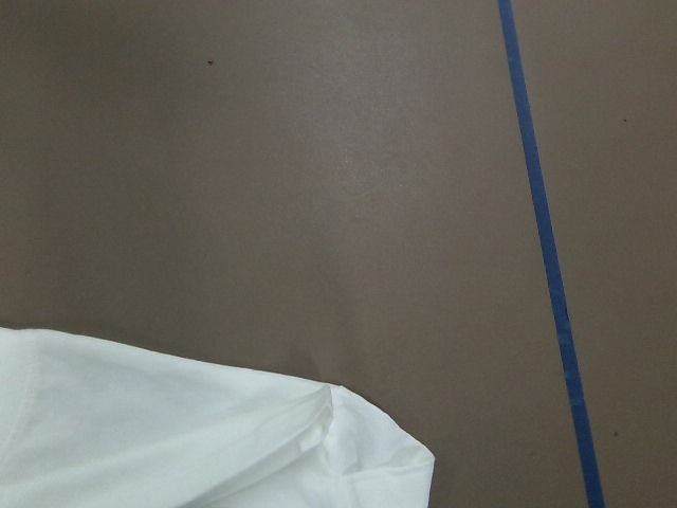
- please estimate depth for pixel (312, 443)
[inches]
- Approximately 11.1 in.
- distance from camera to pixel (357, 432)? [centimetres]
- Maybe 28.5 cm.
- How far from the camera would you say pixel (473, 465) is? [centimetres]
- About 28.8 cm.
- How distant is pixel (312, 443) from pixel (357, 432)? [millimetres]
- I'd say 26 mm.
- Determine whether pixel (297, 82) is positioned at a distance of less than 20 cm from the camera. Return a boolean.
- False
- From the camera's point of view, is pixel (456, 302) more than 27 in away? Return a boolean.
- False
